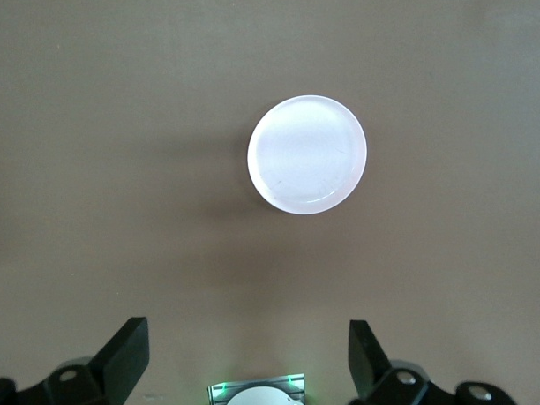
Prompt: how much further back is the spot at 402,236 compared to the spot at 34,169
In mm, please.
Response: ~99 mm.

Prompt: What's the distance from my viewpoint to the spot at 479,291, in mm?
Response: ~664 mm.

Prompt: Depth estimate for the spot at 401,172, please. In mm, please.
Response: ~566 mm.

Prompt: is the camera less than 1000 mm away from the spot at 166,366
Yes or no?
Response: Yes.

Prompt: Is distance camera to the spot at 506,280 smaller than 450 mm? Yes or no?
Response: No.

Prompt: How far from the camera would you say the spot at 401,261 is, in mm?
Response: ~623 mm.

